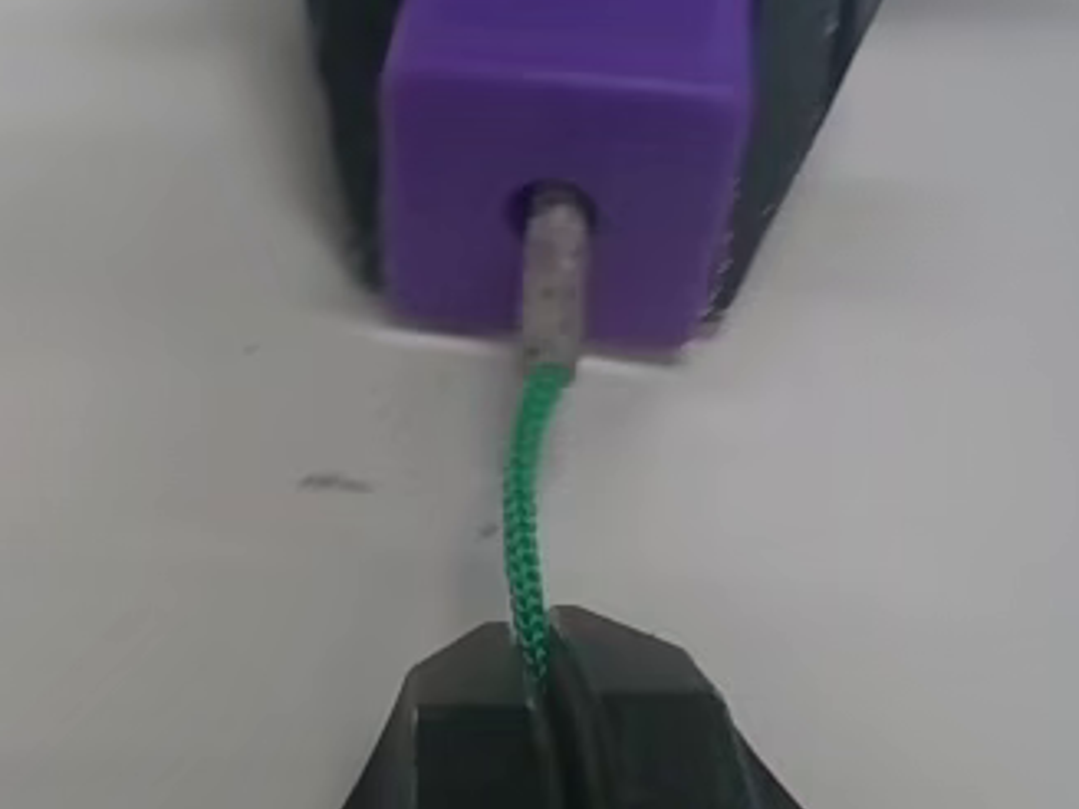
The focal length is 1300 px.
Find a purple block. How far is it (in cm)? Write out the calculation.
Pixel: (574, 37)
Edge pixels: (382, 91), (748, 126)
Apparent span = √((748 - 382)² + (126 - 91)²) = 368 px
Real span ≈ 3.1 cm
Distance = focal length × real span / apparent span = 1300 × 3.1 / 368 = 11.0 cm
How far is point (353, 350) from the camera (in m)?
0.127
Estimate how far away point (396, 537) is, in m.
0.115
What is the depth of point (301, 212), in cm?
13.6
